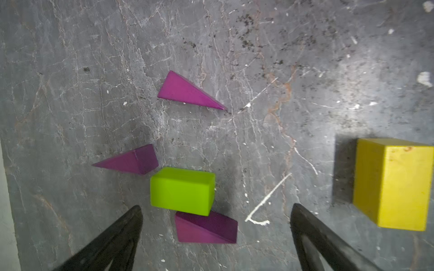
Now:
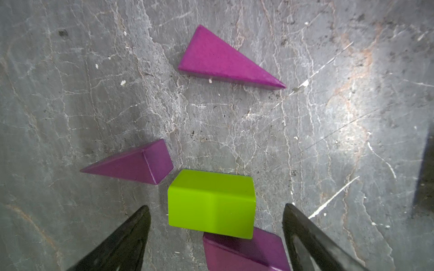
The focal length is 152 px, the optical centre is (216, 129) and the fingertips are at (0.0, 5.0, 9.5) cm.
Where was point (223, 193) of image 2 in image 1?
[187, 181]
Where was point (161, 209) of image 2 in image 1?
[148, 197]
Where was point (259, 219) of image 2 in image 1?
[221, 207]
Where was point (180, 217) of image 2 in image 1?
[159, 200]
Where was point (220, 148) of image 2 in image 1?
[192, 151]
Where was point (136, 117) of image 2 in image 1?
[133, 128]
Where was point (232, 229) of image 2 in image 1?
[194, 208]
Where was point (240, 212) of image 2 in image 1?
[199, 195]
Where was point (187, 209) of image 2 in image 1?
[163, 193]
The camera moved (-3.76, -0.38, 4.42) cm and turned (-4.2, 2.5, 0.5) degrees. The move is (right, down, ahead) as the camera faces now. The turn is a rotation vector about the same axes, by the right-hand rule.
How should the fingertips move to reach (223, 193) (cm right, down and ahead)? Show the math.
Same point in image 1: (187, 181)
Lens distortion: small
Corrected for the turn = (187, 181) rotated by (4.2, -2.5, -0.5) degrees = (181, 170)
Shift in x = 181 - 223 = -42 px
Pixels from centre = 181 - 216 = -35 px
Depth = (focal length · move right - pixels from centre · move ahead) / shift = (152 · (-3.76) - (-35) · 4.42) / (-42) = (-571.52 - (-154.7)) / (-42) = -416.82 / (-42) = 9.9 cm
Right of the camera ≈ 0.5 cm
Down from the camera ≈ 3.9 cm
Offset = (right, down, depth) - fingertips = (0.5, 3.9, 9.9) - (0.0, 5.0, 9.5) = (0.5, -1.1, 0.4) cm
Between the fingers? maybe
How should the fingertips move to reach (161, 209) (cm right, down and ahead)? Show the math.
Same point in image 1: (148, 197)
Lens distortion: small
Corrected for the turn = (148, 197) rotated by (4.2, -2.5, -0.5) degrees = (143, 186)
Shift in y = 186 - 209 = -23 px
Pixels from centre = 186 - 129 = 57 px
Depth = (focal length · move down - pixels from centre · move ahead) / shift = (152 · (-0.38) - 57 · 4.42) / (-23) = (-57.76 - 251.94) / (-23) = -309.7 / (-23) = 13.5 cm
Right of the camera ≈ -4.9 cm
Down from the camera ≈ 6.7 cm
Offset = (right, down, depth) - fingertips = (-4.9, 6.7, 13.5) - (0.0, 5.0, 9.5) = (-4.9, 1.7, 4.0) cm
Between the fingers? no
